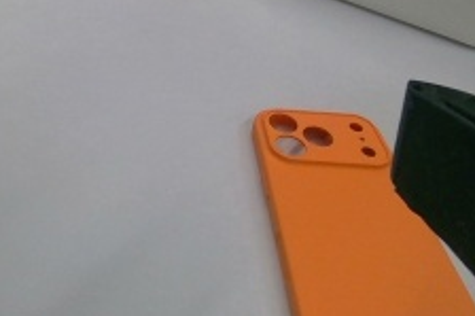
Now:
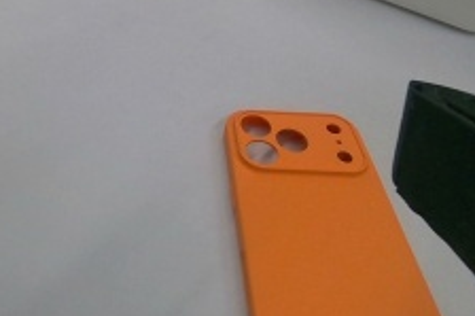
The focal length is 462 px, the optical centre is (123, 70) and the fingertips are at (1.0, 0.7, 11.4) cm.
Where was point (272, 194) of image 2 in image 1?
[304, 183]
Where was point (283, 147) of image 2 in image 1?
[310, 142]
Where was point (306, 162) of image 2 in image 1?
[333, 155]
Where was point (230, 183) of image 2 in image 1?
[260, 174]
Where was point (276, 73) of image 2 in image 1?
[297, 79]
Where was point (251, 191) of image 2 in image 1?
[283, 180]
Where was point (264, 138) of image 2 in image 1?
[291, 134]
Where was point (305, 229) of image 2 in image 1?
[336, 214]
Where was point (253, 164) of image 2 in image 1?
[284, 156]
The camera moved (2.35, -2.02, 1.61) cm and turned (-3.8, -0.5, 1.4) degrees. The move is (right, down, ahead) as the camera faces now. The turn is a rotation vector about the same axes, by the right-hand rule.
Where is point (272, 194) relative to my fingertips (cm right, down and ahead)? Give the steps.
In image 1: (304, 183)
Lens distortion: small
Without the rotation = (304, 183) rotated by (3.8, 0.5, -1.4) degrees = (308, 147)
Parallax in y = 147 - 194 = -47 px
Pixels from centre = 147 - 70 = 77 px
Depth = (focal length * move down - pixels from centre * move ahead) / parallax = (462 * (-2.02) - 77 * 1.61) / (-47) = (-933.24 - 123.97) / (-47) = -1057.21 / (-47) = 22.5 cm
Right of the camera = (x - centre x) * depth / focal length = (272 - 123) * 22.5 / 462 = 7.3 cm
Down from the camera = (y - centre y) * depth / focal length = (194 - 70) * 22.5 / 462 = 6.0 cm
From the fingertips = (right, down, depth) - fingertips = (7.3, 6.0, 22.5) - (1.0, 0.7, 11.4) = (6.3, 5.3, 11.1) cm
Between the fingers? no
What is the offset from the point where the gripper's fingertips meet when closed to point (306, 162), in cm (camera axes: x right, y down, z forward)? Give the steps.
In image 1: (333, 155)
Lens distortion: small
Without the rotation = (333, 155) rotated by (3.8, 0.5, -1.4) degrees = (337, 119)
Parallax in y = 119 - 162 = -43 px
Pixels from centre = 119 - 70 = 49 px
Depth = (focal length * move down - pixels from centre * move ahead) / parallax = (462 * (-2.02) - 49 * 1.61) / (-43) = (-933.24 - 78.89) / (-43) = -1012.13 / (-43) = 23.5 cm
Right of the camera = (x - centre x) * depth / focal length = (306 - 123) * 23.5 / 462 = 9.3 cm
Down from the camera = (y - centre y) * depth / focal length = (162 - 70) * 23.5 / 462 = 4.7 cm
From the fingertips = (right, down, depth) - fingertips = (9.3, 4.7, 23.5) - (1.0, 0.7, 11.4) = (8.3, 4.0, 12.1) cm
Between the fingers? no
